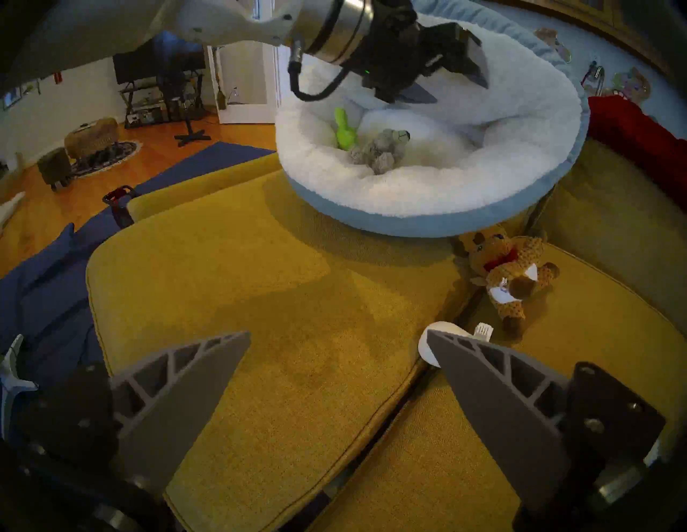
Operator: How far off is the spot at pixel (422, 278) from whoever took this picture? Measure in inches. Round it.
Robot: I'd estimate 15 inches.
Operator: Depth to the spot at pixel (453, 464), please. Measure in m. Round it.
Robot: Looks like 0.22 metres.
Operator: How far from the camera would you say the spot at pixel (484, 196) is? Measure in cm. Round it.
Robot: Maybe 30 centimetres.
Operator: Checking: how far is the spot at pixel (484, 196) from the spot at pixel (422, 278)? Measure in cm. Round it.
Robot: About 14 centimetres apart.
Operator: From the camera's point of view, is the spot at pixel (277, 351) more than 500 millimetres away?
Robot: No.
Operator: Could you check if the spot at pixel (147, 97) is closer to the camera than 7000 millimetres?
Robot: Yes.
